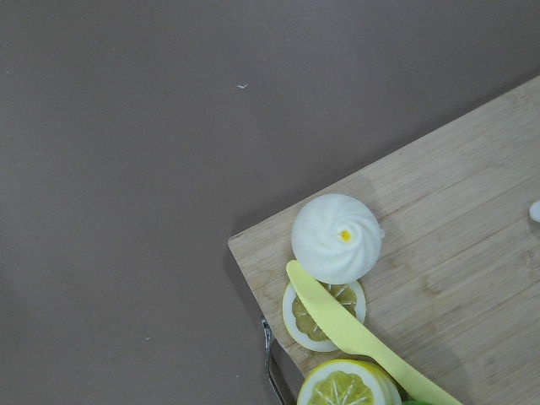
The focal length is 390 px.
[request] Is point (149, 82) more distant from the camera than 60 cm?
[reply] Nope.
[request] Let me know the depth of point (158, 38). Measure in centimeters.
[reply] 30.7 cm.
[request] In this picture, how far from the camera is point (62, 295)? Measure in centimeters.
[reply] 28.6 cm.
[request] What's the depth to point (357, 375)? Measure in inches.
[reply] 10.0 in.
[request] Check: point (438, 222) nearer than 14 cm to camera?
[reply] Nope.
